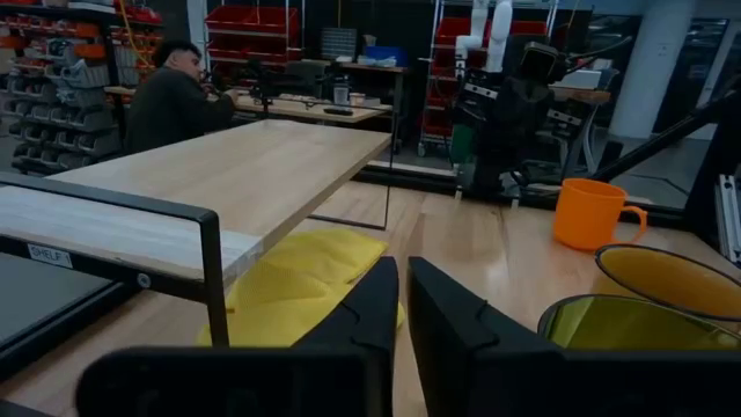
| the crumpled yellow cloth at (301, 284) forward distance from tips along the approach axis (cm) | 20.0 |
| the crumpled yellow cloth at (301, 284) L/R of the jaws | left |
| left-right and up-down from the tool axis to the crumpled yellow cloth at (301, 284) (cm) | 7.6 to the left, 12.1 down |
